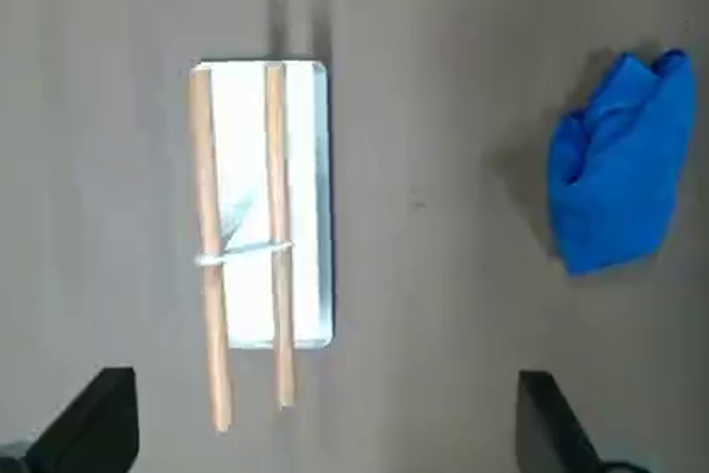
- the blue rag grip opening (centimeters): 10
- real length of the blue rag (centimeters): 17
